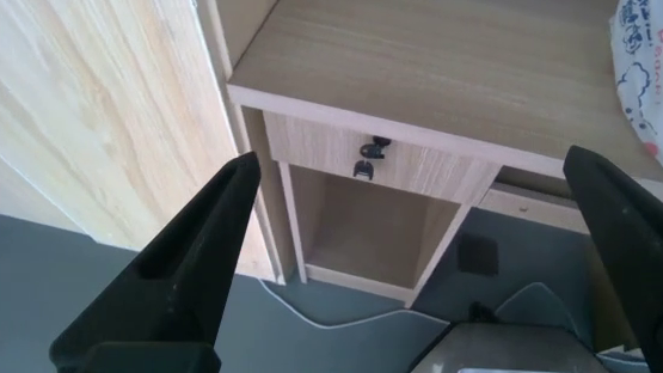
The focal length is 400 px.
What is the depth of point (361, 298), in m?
1.022
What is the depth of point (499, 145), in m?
0.406
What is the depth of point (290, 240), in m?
0.881
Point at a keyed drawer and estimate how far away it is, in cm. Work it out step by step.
Position in the image: (439, 173)
Endpoints: (268, 134), (487, 185)
Size in the image = √((487 − 268)² + (185 − 134)²) = 225 px
Real size ≈ 28.1 cm
Distance = focal length × real size ÷ size in the image = 400 × 28.1 ÷ 225 = 50.0 cm
